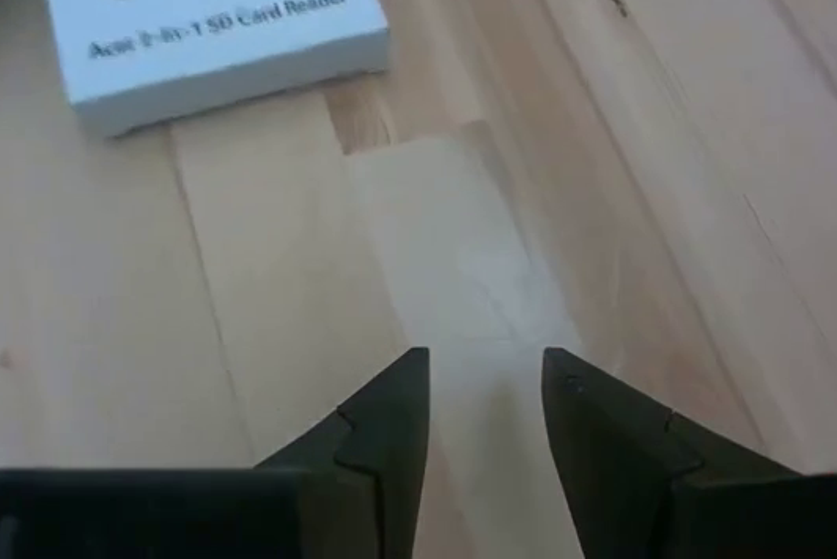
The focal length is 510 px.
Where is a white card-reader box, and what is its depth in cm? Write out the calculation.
Location: (219, 48)
Endpoints: (58, 64), (387, 64)
Size in pixels = 387 - 58 = 329 px
Real size: about 8.5 cm
Distance = focal length * real size / size in pixels = 510 * 8.5 / 329 = 13.2 cm
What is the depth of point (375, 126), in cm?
14.8
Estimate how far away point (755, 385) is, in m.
0.135
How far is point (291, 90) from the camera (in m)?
0.149
